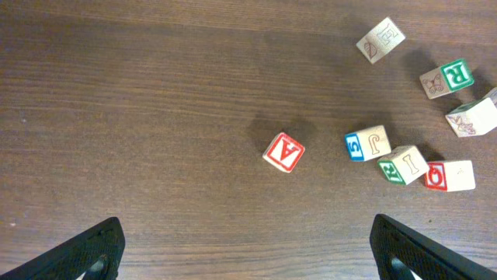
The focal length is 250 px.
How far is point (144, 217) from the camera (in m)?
0.267
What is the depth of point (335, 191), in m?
0.283
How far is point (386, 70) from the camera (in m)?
0.300
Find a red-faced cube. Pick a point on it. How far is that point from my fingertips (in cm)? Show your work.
Where the fingertips would meet: pixel (246, 230), depth ≈ 9.5 cm
Red-faced cube: pixel (283, 152), depth ≈ 25.1 cm
Ahead = object depth - fingertip depth = 25.1 - 9.5 = 15.6 cm
Right of the fingertips ≈ 3.6 cm
Down from the fingertips ≈ -2.2 cm
Total distance = √(ahead² + right² + down²) = √(15.6² + 3.6² + (-2.2)²) = 16.2 cm
